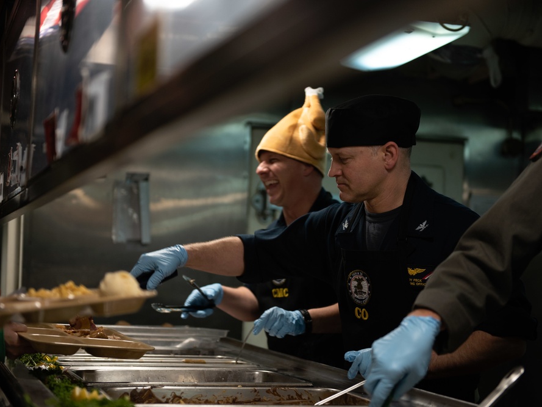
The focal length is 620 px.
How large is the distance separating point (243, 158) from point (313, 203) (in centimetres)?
156

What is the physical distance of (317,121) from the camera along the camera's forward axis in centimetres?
315

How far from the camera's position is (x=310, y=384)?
197cm

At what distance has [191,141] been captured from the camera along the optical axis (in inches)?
180

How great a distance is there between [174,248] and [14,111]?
2.64ft

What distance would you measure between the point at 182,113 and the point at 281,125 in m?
2.43

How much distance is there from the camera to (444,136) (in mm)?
4764

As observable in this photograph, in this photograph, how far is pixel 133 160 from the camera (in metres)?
1.08

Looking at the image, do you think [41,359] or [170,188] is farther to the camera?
[170,188]

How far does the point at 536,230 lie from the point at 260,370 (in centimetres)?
107

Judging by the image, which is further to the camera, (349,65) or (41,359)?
(349,65)

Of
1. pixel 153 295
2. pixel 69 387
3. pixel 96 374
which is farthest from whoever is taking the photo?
pixel 96 374

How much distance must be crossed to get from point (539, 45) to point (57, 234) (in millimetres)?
3267

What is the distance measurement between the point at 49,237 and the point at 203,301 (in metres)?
1.65

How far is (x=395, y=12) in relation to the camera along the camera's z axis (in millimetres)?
562

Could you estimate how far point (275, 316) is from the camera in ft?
8.04

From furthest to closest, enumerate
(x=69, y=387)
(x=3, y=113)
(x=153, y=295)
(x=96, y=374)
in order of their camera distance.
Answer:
(x=3, y=113) → (x=96, y=374) → (x=69, y=387) → (x=153, y=295)

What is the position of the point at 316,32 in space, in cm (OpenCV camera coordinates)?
(4, -17, 60)

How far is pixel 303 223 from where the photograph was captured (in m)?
2.60

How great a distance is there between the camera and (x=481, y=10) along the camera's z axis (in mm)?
3245

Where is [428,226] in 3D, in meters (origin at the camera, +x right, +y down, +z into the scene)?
(0.52, 0.08, 2.06)

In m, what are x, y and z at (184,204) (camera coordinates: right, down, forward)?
(-0.63, 0.01, 4.49)

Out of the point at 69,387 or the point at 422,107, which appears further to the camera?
the point at 422,107
